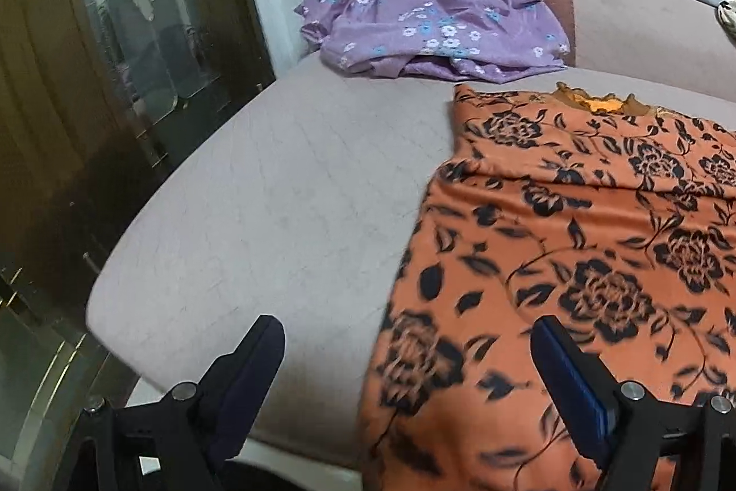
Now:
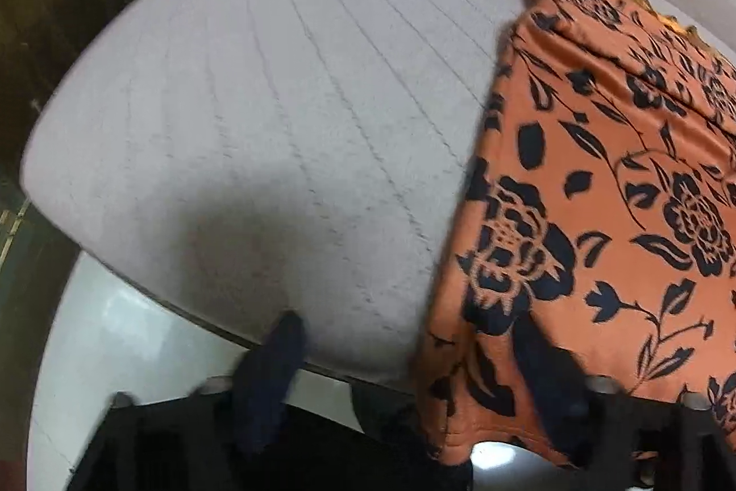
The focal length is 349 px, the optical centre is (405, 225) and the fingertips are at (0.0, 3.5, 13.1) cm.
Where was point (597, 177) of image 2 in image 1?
[488, 293]
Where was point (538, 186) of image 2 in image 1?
[433, 312]
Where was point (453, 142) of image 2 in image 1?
[378, 291]
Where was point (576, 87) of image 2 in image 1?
[481, 220]
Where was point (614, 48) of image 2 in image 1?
[526, 167]
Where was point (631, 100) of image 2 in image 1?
[533, 214]
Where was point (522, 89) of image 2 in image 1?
[428, 240]
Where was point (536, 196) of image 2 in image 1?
[432, 319]
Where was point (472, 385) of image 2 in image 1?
[397, 449]
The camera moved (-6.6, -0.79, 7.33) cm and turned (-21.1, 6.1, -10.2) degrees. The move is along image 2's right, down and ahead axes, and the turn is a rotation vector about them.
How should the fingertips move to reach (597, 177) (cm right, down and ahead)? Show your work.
Same point in image 1: (488, 293)
Lens distortion: too large to triangulate
Depth ≈ 15.2 cm
Right of the camera ≈ 9.5 cm
Down from the camera ≈ -2.4 cm
Offset = (right, down, depth) − fingertips = (9.5, -2.4, 15.2) − (0.0, 3.5, 13.1) = (9.5, -5.9, 2.1) cm
Between the fingers? no
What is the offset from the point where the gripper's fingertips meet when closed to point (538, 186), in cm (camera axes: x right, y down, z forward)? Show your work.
Same point in image 1: (433, 312)
Lens distortion: small
With the camera's turn undone = (433, 312) rotated by (21.1, -6.1, 10.2) degrees = (391, 182)
Disparity in x = 391 − 538 = -147 px
Pixels from centre = 391 − 405 = -14 px
Depth = (focal length × move right − pixels from centre × move ahead) ÷ disparity = (349 × (-6.6) − (-14) × 7.33) ÷ (-147) = (-2303.4 − (-102.62)) ÷ (-147) = -2200.78 ÷ (-147) = 15.0 cm
Right of the camera ≈ 6.1 cm
Down from the camera ≈ -1.8 cm
Offset = (right, down, depth) − fingertips = (6.1, -1.8, 15.0) − (0.0, 3.5, 13.1) = (6.1, -5.3, 1.9) cm
Between the fingers? no
